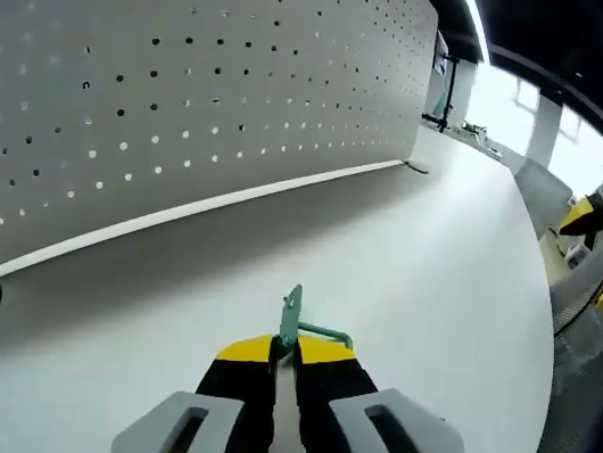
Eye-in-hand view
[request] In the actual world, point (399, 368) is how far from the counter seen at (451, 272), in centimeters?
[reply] about 12.4 centimeters
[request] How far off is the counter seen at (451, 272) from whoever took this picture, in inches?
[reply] about 7.8 inches
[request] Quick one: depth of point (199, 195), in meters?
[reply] about 0.205 meters
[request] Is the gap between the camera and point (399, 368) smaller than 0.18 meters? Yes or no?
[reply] yes
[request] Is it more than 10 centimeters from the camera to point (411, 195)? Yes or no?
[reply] yes
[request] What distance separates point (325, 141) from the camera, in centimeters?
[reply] about 28.2 centimeters
